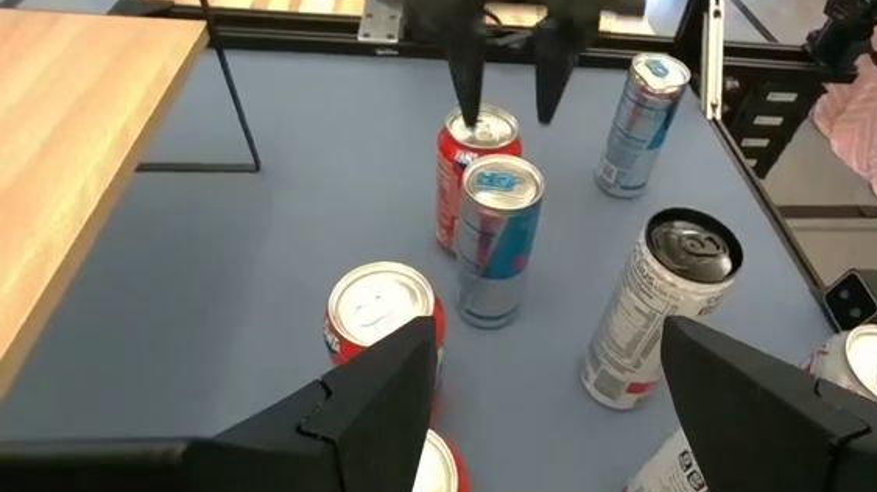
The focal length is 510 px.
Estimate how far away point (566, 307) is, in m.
0.439
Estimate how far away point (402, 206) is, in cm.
49.1
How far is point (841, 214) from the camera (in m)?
1.930
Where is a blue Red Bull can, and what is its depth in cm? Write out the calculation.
Position in the image: (499, 238)
Edges: (457, 236), (531, 246)
Size in pixels = √((531 − 457)² + (246 − 236)²) = 75 px
Actual size ≈ 5.2 cm
Distance from the camera = focal length × actual size ÷ size in pixels = 510 × 5.2 ÷ 75 = 35.4 cm
